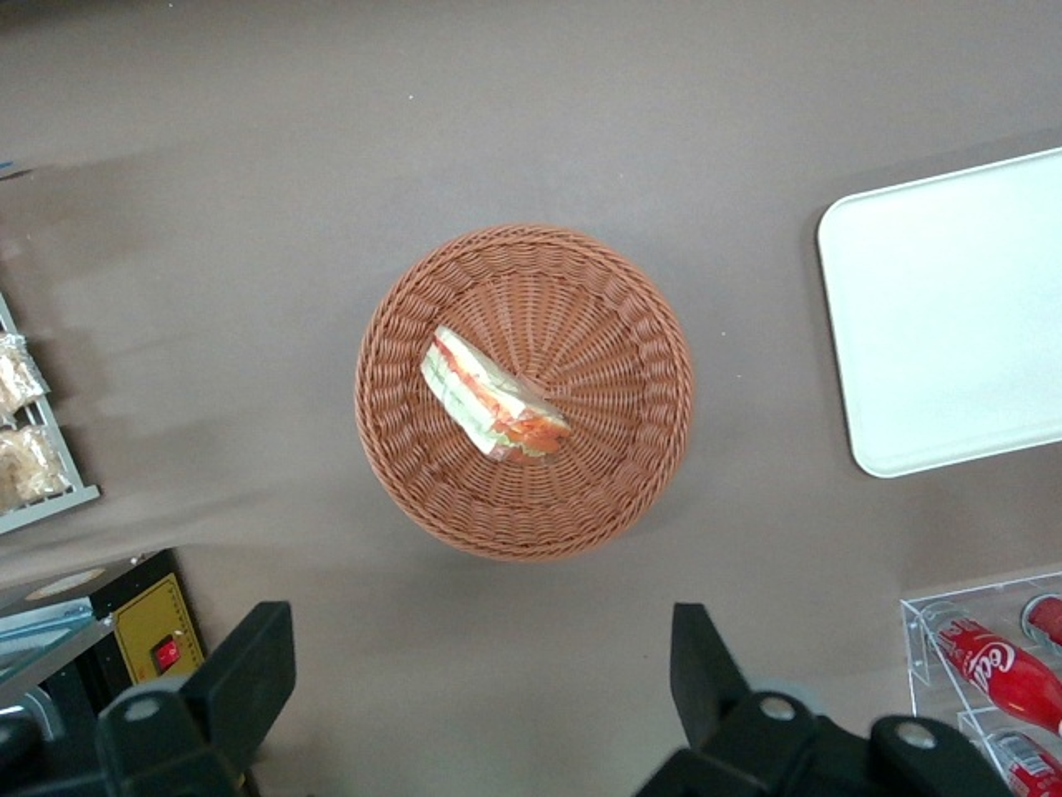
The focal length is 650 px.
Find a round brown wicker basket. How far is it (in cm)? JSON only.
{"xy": [399, 449], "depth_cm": 58.7}
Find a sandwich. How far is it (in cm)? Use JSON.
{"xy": [492, 399], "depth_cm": 49.8}
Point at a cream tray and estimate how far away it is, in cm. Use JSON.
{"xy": [954, 316], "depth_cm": 59.2}
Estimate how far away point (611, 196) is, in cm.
58.6
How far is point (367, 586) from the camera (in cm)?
63.8
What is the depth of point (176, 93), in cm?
57.9
